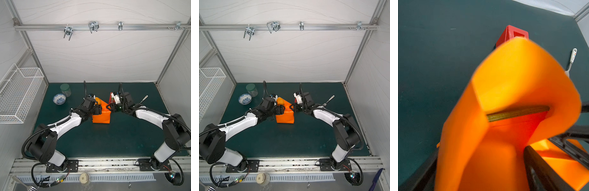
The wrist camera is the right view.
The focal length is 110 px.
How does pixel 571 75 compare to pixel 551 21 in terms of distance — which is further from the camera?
pixel 551 21

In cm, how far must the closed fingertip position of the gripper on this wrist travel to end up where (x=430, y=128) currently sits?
13.9

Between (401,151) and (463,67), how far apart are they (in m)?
0.18

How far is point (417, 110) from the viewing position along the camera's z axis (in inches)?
7.20

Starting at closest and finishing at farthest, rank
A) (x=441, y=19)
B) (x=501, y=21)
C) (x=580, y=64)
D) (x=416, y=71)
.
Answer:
1. (x=416, y=71)
2. (x=441, y=19)
3. (x=501, y=21)
4. (x=580, y=64)

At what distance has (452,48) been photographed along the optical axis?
0.801ft

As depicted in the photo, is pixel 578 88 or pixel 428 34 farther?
pixel 578 88

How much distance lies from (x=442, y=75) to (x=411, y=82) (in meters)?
0.06

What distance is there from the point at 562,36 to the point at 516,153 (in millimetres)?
524

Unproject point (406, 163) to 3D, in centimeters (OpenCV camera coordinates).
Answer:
(-13.8, 10.0, 16.0)

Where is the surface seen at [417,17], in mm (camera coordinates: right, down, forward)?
(-176, -169, 227)

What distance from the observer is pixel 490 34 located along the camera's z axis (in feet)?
1.00

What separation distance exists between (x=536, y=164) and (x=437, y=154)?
7.2 centimetres

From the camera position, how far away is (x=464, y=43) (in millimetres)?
261

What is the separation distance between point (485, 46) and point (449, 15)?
11.9cm

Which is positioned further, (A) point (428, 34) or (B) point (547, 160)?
(A) point (428, 34)

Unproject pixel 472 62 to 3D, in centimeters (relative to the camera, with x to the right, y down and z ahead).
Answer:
(-5.2, -7.4, 25.6)

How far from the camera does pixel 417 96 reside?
188mm

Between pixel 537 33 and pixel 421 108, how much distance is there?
1.403ft

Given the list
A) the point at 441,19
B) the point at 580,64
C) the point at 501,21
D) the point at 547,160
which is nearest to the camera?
the point at 547,160

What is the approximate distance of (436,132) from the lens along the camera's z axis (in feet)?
0.61

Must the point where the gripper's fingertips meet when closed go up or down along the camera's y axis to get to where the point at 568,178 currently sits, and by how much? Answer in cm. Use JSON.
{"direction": "down", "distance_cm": 2.6}

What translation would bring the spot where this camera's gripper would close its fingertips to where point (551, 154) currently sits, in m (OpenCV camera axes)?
(0.068, 0.009, 0.023)

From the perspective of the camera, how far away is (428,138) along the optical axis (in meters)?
0.18

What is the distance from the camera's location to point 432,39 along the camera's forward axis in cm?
22.9

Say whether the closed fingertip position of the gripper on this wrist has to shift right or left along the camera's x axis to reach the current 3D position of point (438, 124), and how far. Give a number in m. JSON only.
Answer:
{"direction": "left", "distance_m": 0.093}

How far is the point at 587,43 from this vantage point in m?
0.56
